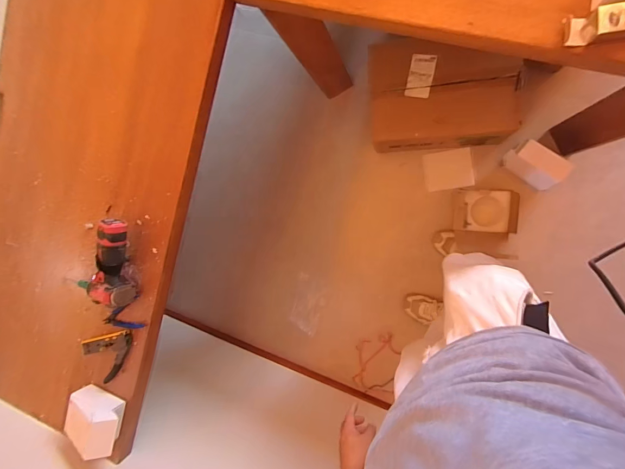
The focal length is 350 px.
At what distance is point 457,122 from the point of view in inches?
42.30

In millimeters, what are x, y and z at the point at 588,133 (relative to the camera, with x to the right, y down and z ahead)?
(923, -336, 1146)

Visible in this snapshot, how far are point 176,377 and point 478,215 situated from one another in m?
1.519

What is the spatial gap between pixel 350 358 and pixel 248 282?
56.0 centimetres

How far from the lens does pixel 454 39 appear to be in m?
0.646

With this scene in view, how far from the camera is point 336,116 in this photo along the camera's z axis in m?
1.423

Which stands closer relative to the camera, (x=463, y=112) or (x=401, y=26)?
(x=401, y=26)

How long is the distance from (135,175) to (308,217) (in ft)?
2.666

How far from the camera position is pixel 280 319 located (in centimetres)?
153.7

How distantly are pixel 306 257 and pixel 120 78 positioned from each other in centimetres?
94.0

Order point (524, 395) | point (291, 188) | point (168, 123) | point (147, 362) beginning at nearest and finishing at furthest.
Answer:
1. point (524, 395)
2. point (168, 123)
3. point (147, 362)
4. point (291, 188)

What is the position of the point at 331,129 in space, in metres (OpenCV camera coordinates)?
(0.080, -0.434, 1.443)

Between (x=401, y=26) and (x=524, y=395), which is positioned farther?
(x=401, y=26)

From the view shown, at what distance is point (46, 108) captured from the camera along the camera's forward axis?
0.867m

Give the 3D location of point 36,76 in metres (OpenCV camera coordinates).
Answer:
(-0.675, -0.385, 0.869)

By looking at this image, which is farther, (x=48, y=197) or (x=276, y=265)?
(x=276, y=265)

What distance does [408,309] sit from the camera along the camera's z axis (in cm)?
136.4

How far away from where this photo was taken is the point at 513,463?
0.254 metres

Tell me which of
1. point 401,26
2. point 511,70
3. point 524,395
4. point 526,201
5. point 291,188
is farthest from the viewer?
point 291,188

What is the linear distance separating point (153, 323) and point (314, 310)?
2.571ft

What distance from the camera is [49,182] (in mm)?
881

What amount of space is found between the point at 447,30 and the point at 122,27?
717 mm

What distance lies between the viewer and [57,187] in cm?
88.0
